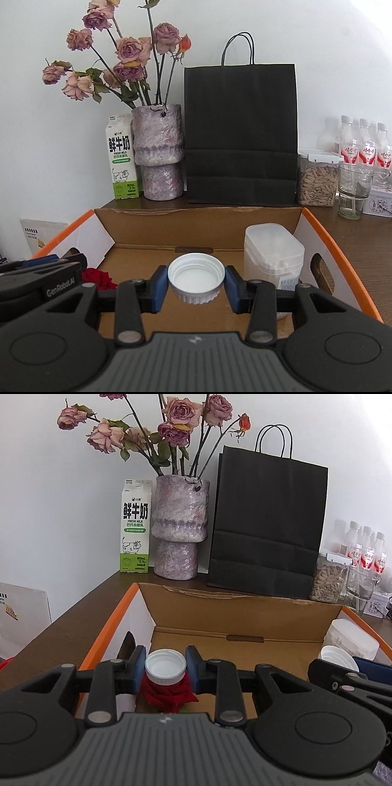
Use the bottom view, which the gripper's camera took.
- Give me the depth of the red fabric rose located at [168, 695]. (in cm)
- 18.3 cm
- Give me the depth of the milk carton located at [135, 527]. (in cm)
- 52.2 cm
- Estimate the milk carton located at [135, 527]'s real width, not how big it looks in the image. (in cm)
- 7.1 cm
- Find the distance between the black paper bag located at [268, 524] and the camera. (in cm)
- 44.3 cm
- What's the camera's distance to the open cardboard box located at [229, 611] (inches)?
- 11.9 in
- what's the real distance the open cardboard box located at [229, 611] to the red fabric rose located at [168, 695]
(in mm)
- 160 mm
